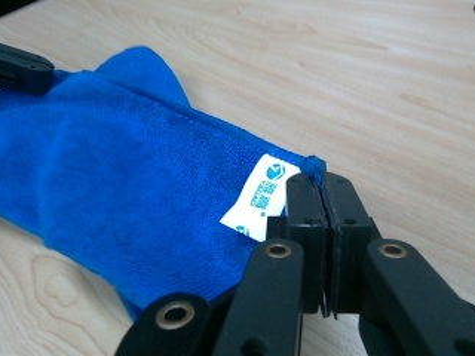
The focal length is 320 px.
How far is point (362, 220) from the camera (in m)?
0.080
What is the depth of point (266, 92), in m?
0.254
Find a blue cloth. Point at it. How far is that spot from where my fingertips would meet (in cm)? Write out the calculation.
Where the fingertips would meet: pixel (312, 196), depth ≈ 11.2 cm
Blue cloth: pixel (112, 169), depth ≈ 20.2 cm
Forward = object depth − fingertip depth = 20.2 − 11.2 = 9.0 cm
Right of the fingertips ≈ -11.9 cm
Down from the fingertips ≈ -1.1 cm
Straight-line distance = √(forward² + right² + down²) = √(9.0² + (-11.9)² + (-1.1)²) = 15.0 cm
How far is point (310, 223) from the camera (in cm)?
8.1
